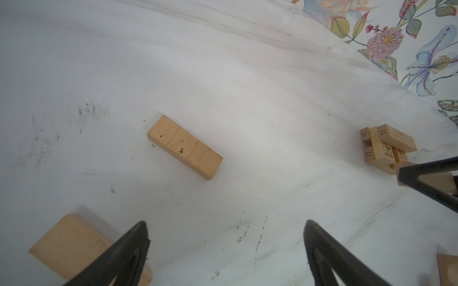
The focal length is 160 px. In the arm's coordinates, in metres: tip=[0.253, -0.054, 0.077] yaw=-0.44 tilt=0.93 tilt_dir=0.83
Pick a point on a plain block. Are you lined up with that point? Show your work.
Plain block: pixel (184, 147)
Going straight down, the gripper lands at: (198, 225)
Gap right in the picture ≈ -0.021 m
Gap up in the picture ≈ 0.066 m
Picture right, in the arm's axes = (cos(yaw), sin(yaw)) = (cos(-0.44), sin(-0.44)) = (0.905, -0.426)
Picture up, in the arm's axes = (-sin(yaw), cos(yaw)) = (0.426, 0.905)
Move = gap right × picture right + gap up × picture up = -0.021 × (0.905, -0.426) + 0.066 × (0.426, 0.905) = (0.009, 0.069) m
New position = tip + move = (0.253, -0.054) + (0.009, 0.069) = (0.262, 0.015) m
Distance to move = √(0.009² + 0.069²) = 0.070 m
Lined up (within 0.02 m)? 0.070 ≥ 0.02, so no
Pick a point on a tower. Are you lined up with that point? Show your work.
Tower: pixel (386, 148)
Going straight down, the gripper lands at: (198, 225)
Gap right in the picture ≈ 0.314 m
Gap up in the picture ≈ 0.103 m
Picture right, in the arm's axes = (cos(yaw), sin(yaw)) = (cos(-0.44), sin(-0.44)) = (0.905, -0.426)
Picture up, in the arm's axes = (-sin(yaw), cos(yaw)) = (0.426, 0.905)
Move = gap right × picture right + gap up × picture up = 0.314 × (0.905, -0.426) + 0.103 × (0.426, 0.905) = (0.328, -0.041) m
New position = tip + move = (0.253, -0.054) + (0.328, -0.041) = (0.581, -0.095) m
Distance to move = √(0.328² + (-0.041)²) = 0.331 m
Lined up (within 0.02 m)? 0.331 ≥ 0.02, so no
